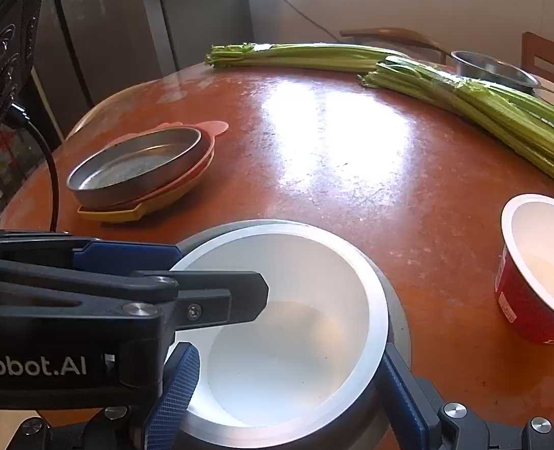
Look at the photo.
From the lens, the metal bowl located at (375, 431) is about 0.09 m away.
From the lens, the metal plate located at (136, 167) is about 0.30 m away.
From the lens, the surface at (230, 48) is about 0.60 m away.
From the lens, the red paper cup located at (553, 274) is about 0.17 m away.
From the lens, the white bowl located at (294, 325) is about 0.15 m away.
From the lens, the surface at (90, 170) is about 0.29 m away.
